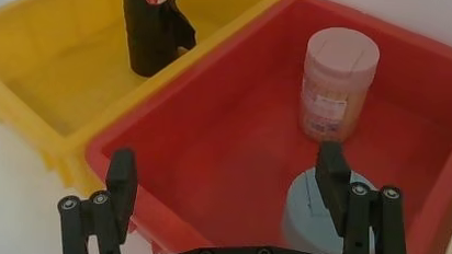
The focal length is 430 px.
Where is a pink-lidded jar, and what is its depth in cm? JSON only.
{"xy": [342, 56], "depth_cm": 29.6}
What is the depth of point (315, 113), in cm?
31.9
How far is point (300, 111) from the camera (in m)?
0.34
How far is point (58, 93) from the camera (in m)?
0.39
